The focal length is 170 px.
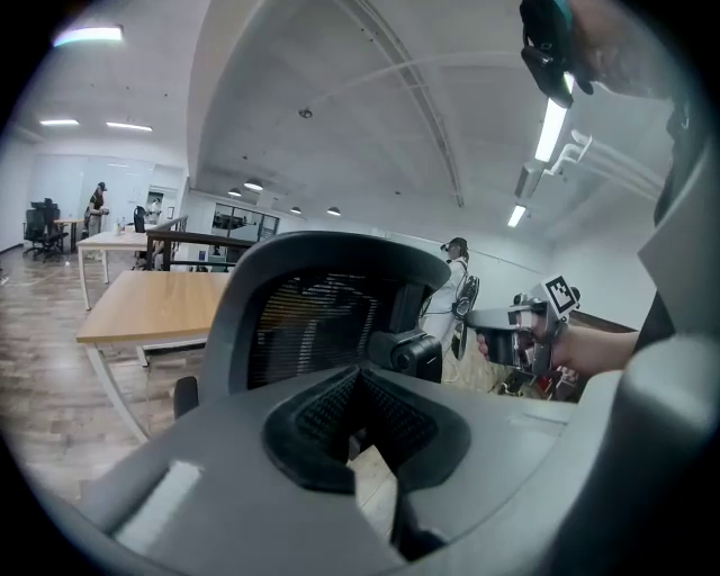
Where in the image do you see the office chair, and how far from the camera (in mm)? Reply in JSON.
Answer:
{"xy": [320, 311], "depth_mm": 147}

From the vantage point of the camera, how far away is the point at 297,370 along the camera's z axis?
15.1cm

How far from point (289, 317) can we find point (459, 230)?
5.740 m

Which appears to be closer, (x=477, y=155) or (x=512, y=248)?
(x=477, y=155)

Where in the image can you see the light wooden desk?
(156, 306)

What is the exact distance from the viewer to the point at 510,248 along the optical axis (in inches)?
150.08

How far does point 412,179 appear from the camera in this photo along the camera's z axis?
4.107m

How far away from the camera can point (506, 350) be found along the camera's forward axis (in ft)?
0.675

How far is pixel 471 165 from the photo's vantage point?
2.571 metres

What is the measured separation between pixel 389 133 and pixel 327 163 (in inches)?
87.36

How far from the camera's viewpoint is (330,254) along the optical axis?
11.8cm

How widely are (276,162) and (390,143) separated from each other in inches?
140.36

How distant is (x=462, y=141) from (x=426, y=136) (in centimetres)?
67.6

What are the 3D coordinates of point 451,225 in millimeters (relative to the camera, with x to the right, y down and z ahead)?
(2928, -1845, 4718)

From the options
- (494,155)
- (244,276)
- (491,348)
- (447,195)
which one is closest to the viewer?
(244,276)

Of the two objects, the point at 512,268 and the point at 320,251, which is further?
the point at 512,268

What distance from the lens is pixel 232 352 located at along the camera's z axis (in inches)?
4.43

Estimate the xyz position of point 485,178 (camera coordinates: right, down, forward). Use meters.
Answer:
(2.739, -2.285, 2.758)

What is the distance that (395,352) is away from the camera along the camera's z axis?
0.531 ft
